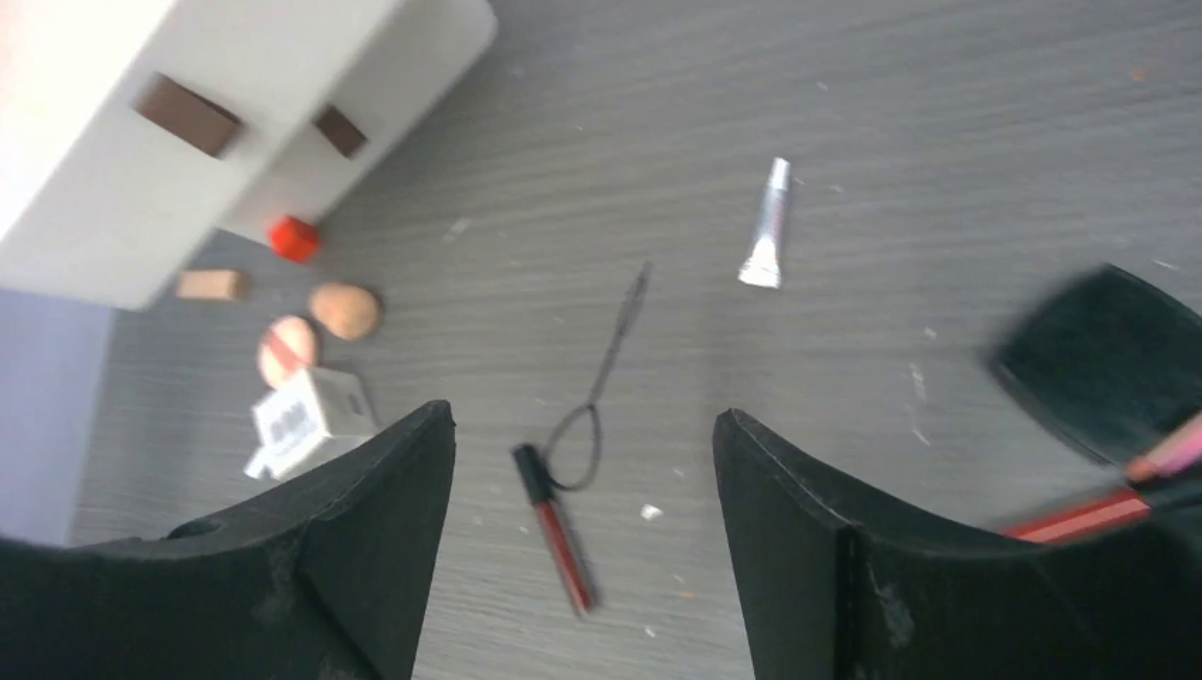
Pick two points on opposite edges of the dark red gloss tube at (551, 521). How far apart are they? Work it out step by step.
True size: about 10.2 cm
Edge pixels: (521, 446), (588, 611)
Size in pixels = sqrt((588 - 521)^2 + (611 - 446)^2) = 178 px
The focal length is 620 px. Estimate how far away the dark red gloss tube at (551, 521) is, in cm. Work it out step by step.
Depth = focal length * true size / size in pixels = 620 * 10.2 / 178 = 35.5 cm
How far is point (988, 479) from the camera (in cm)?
27.7
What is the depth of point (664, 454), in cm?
34.4
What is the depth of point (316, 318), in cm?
48.6
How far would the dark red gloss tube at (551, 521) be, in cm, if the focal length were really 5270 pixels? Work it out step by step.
Depth = focal length * true size / size in pixels = 5270 * 10.2 / 178 = 302.0 cm
